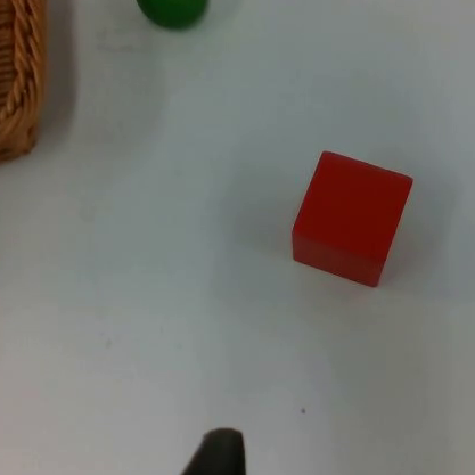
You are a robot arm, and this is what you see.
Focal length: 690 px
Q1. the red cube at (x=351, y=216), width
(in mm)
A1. 49 mm.

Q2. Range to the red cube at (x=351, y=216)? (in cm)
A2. 34.1 cm.

